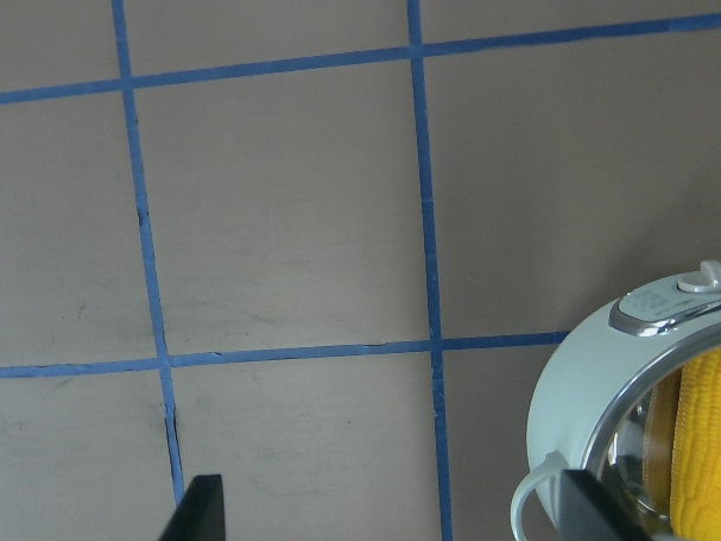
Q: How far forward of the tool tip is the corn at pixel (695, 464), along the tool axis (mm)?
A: Roughly 206 millimetres ahead of the tips.
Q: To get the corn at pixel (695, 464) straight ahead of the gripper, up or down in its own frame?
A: Go down.
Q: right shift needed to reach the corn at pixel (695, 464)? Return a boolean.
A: True
